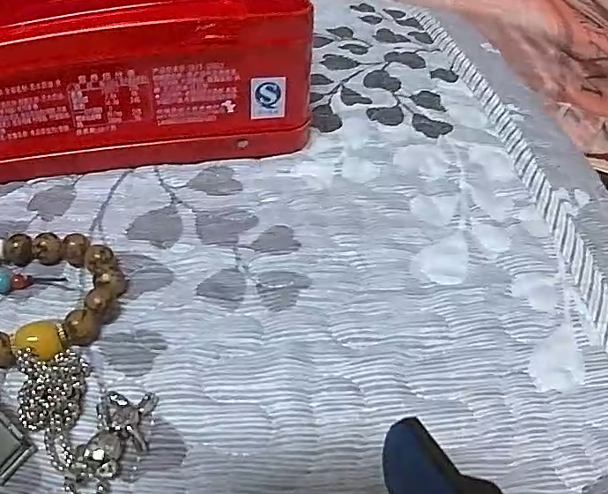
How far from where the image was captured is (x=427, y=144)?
26.4cm

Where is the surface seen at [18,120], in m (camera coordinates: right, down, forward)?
(-0.117, -0.055, 0.200)

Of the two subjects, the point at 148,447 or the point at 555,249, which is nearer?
the point at 148,447

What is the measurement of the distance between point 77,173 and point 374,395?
160mm

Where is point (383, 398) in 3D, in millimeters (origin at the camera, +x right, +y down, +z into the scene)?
(26, 45, 161)

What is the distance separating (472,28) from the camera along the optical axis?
400mm

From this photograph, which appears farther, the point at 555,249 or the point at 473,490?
the point at 555,249

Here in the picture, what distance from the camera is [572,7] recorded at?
2.364 feet

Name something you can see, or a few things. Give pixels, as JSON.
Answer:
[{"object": "ball chain", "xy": [57, 396]}]

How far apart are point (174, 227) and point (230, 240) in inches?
0.93

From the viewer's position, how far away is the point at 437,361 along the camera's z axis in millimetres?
173

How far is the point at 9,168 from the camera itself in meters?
0.214

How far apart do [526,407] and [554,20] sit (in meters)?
0.702

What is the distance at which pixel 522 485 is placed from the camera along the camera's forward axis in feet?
0.466

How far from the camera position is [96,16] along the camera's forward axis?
373mm

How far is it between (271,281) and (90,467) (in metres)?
0.089

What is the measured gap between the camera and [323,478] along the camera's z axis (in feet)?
0.462

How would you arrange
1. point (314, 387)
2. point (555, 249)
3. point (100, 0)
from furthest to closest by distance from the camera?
1. point (100, 0)
2. point (555, 249)
3. point (314, 387)
